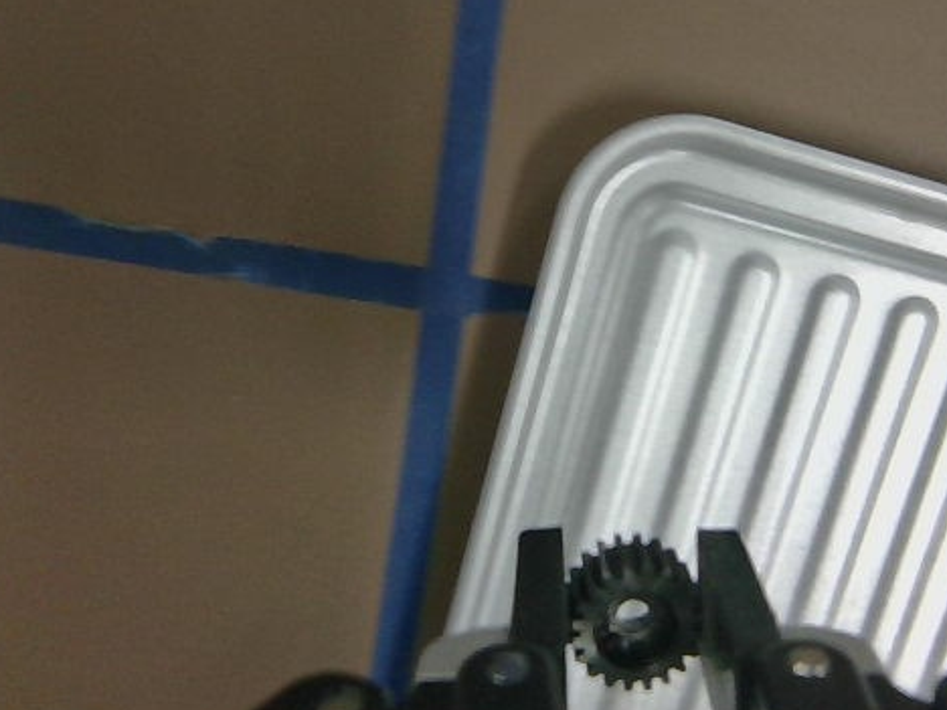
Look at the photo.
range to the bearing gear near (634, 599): 14 cm
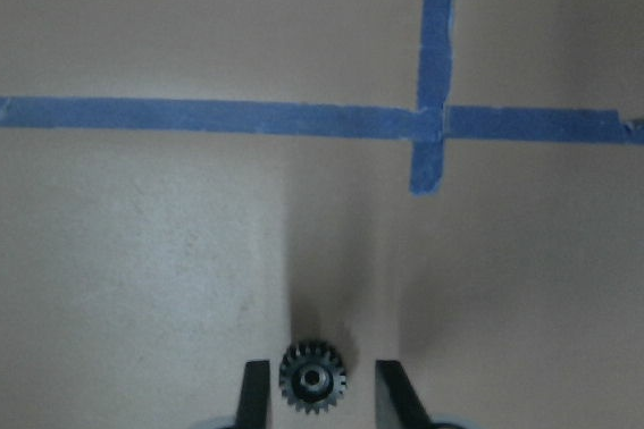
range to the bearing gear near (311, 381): 17 cm
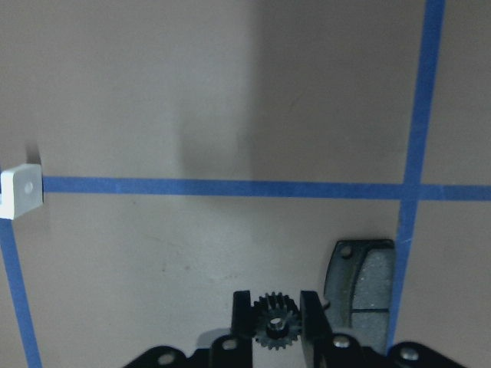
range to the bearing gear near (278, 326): 14 cm
